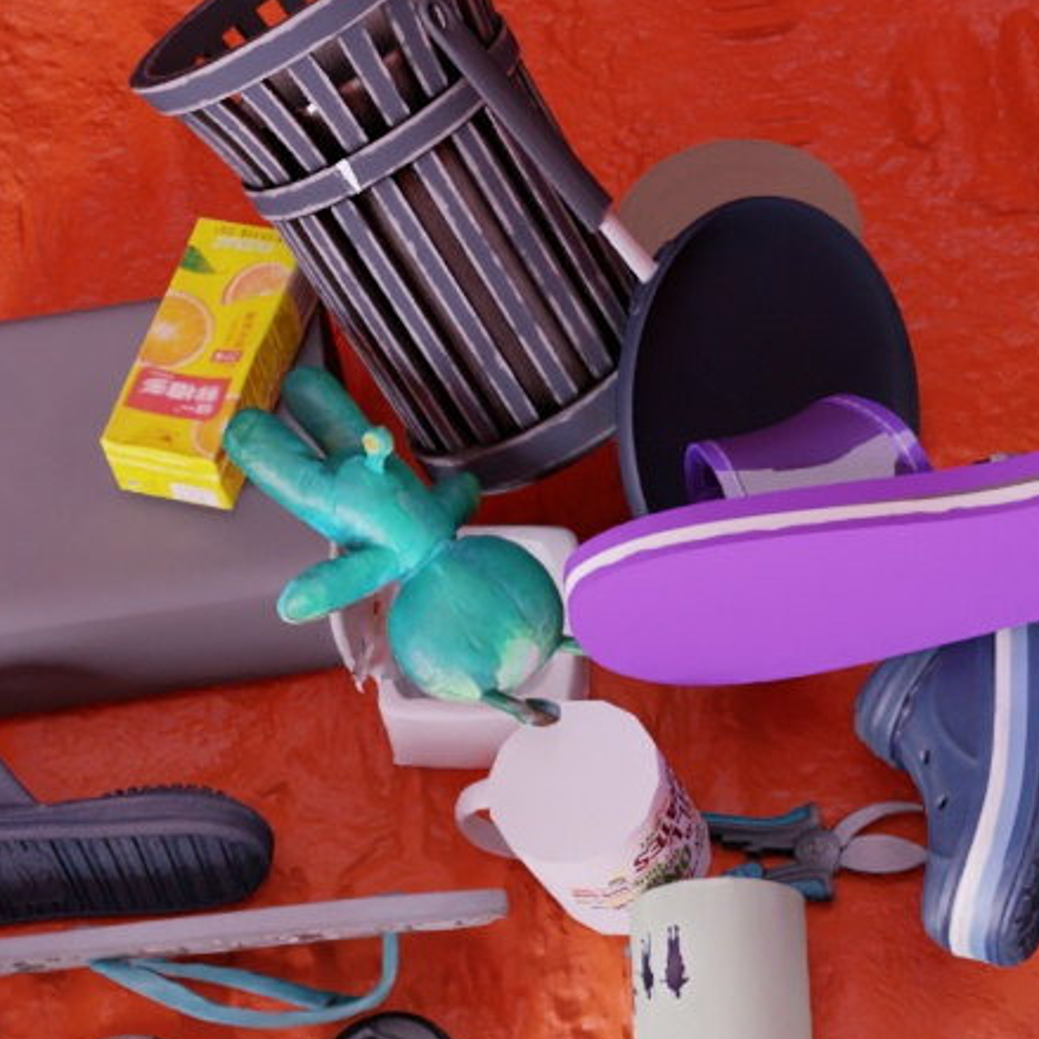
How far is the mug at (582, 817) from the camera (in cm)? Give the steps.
Edge pixels: (516, 727), (695, 877)
Real size ≈ 10.2 cm
Size in the image = √((695 - 516)² + (877 - 727)²) = 234 px
Focal length ≈ 2170 px
Distance = focal length · real size / size in the image = 2170 · 10.2 / 234 = 94.6 cm
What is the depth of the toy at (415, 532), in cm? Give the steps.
Edge pixels: (240, 410), (579, 652)
Real size ≈ 17.6 cm
Size in the image = √((579 - 240)² + (652 - 410)²) = 417 px
Distance = focal length · real size / size in the image = 2170 · 17.6 / 417 = 91.6 cm
